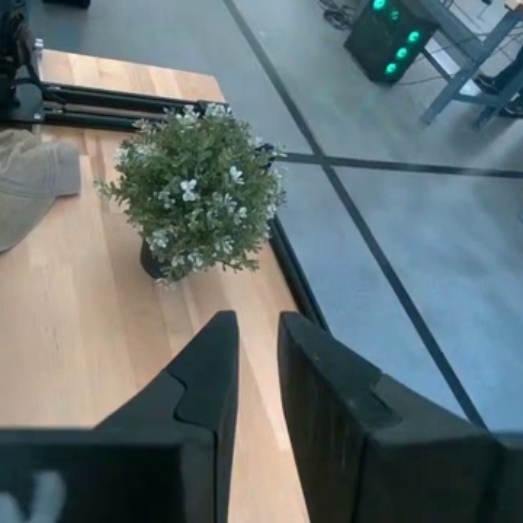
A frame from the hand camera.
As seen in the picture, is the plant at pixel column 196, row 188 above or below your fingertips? Above
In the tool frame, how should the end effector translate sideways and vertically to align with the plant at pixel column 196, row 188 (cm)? Left: 2.7 cm, down: 3.6 cm
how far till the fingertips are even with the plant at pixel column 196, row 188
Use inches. About 13.8 in
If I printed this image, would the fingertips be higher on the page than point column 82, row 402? Yes
